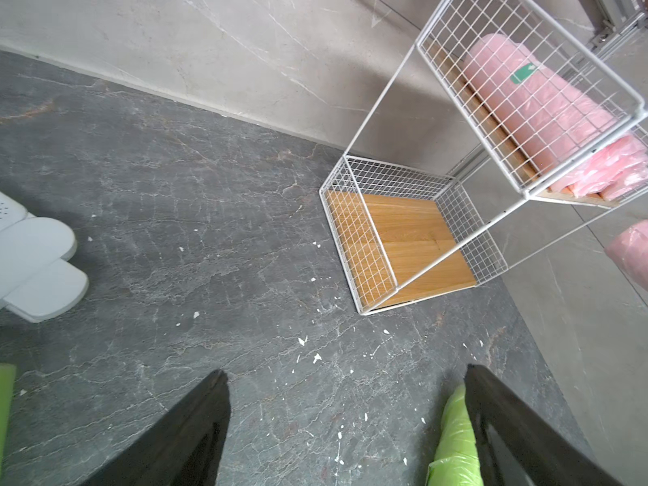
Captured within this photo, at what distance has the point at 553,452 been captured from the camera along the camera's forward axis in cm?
5.9

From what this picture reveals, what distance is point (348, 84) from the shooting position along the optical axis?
1.529 ft

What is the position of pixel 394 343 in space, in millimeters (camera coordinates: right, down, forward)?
(98, 128, 369)

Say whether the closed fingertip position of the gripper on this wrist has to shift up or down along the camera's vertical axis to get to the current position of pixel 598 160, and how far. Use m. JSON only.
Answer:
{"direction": "up", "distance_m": 0.110}

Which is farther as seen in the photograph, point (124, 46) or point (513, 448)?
point (124, 46)

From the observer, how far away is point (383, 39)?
1.361 ft

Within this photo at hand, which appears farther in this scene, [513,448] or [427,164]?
[427,164]

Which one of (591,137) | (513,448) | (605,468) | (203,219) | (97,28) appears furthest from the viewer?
(605,468)

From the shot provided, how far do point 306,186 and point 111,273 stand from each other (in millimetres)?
265

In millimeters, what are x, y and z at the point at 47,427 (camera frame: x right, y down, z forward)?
(-185, 116, 208)

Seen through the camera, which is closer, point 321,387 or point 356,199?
point 321,387

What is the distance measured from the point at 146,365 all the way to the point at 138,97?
322 mm

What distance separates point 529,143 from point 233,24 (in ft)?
1.260

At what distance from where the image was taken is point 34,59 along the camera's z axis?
1.109ft

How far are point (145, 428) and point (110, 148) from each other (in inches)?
10.70

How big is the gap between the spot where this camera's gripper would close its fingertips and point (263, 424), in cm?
20.5

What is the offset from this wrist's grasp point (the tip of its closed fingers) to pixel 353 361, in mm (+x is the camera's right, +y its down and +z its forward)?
(28, 86, 233)

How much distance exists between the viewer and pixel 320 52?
1.353 ft

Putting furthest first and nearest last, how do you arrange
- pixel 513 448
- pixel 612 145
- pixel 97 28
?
pixel 97 28
pixel 612 145
pixel 513 448

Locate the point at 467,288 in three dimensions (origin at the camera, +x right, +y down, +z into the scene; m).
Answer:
(0.278, 0.081, 0.501)

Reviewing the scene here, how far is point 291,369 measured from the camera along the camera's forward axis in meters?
0.294

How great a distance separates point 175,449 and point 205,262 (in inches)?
10.04

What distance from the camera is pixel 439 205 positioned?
1.928 ft

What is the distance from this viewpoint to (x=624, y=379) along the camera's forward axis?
45.6cm

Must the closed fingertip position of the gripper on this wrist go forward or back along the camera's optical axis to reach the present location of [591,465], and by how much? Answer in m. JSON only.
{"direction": "back", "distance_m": 0.042}

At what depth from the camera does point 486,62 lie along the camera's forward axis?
22.0 cm

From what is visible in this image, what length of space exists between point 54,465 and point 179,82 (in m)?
0.418
